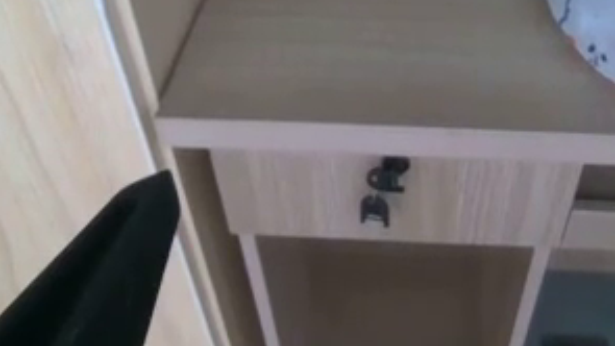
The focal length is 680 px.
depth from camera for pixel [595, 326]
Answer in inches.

About 41.7in

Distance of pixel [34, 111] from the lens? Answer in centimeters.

About 50.0cm

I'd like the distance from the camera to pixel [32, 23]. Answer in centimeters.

About 44.8cm

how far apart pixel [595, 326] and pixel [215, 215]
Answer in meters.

About 0.734m

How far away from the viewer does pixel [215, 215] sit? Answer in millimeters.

About 618mm

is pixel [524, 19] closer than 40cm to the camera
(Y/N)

N

